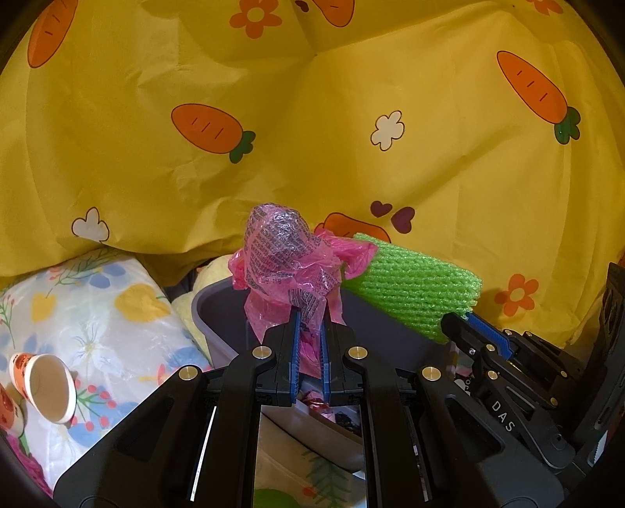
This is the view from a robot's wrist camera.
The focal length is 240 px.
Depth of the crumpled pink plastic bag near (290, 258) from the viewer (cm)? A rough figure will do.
11

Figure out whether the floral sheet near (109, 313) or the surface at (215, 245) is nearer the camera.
floral sheet near (109, 313)

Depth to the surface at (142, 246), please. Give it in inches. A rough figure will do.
13

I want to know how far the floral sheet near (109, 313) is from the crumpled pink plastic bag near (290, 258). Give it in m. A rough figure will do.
0.26

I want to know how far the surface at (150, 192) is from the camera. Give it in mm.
313

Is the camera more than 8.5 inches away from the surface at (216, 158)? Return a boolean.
True

